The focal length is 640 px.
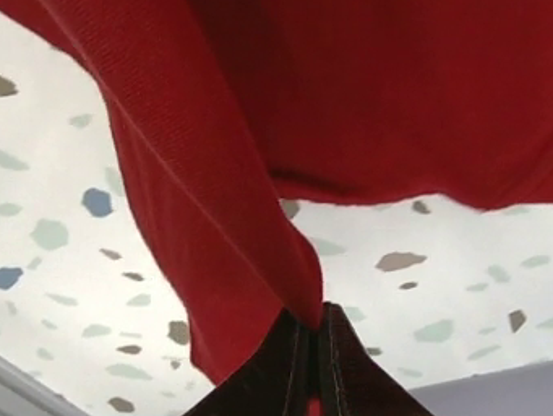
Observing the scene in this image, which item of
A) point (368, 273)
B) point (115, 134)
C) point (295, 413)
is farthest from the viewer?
point (368, 273)

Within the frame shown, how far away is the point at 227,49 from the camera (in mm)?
198

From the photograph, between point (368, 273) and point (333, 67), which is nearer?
point (333, 67)

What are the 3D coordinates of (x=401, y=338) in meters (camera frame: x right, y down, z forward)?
(0.062, 0.065, 0.312)

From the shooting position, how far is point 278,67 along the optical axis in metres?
0.20

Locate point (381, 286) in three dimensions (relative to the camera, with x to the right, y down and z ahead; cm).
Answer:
(4.7, 3.5, 28.4)

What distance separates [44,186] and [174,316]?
0.302 feet

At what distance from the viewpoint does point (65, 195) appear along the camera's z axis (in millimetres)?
256

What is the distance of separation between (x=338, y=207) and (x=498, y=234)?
0.07 meters

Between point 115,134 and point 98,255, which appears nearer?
point 115,134

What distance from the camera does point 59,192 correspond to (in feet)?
0.83

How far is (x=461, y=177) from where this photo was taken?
226 millimetres

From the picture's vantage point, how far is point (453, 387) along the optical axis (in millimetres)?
349

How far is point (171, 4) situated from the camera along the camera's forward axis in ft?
0.47

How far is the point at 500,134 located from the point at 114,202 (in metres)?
0.15

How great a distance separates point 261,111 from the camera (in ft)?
0.70

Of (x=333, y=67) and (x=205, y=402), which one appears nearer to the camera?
(x=205, y=402)

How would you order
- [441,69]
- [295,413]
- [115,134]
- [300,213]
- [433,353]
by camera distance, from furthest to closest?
[433,353] → [300,213] → [115,134] → [441,69] → [295,413]

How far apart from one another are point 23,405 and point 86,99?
23.5 centimetres

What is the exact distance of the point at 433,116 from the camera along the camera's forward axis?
0.21m

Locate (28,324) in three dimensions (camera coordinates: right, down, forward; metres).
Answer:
(-0.123, 0.058, 0.322)

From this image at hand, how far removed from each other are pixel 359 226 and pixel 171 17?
0.14m

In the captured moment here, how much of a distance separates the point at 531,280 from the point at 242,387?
0.22 m
